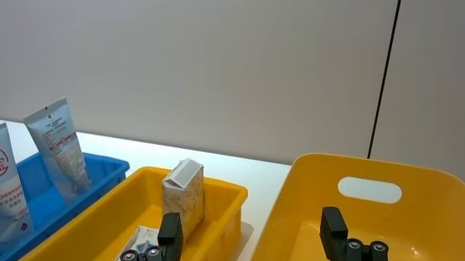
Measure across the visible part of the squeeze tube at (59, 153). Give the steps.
True size ~ 5.3 cm
Edges: (44, 161), (79, 144)
Size in the image = sqrt((79 - 44)**2 + (161 - 144)**2) = 39 px
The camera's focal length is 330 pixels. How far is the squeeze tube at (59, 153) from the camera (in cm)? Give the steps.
Distance = focal length * true size / size in the image = 330 * 5.3 / 39 = 44.8 cm
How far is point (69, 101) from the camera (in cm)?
75.7
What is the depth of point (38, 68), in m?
0.74
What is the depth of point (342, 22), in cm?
50.1
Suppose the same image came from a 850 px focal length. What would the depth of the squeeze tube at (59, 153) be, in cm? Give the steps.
Distance = focal length * true size / size in the image = 850 * 5.3 / 39 = 115.5 cm
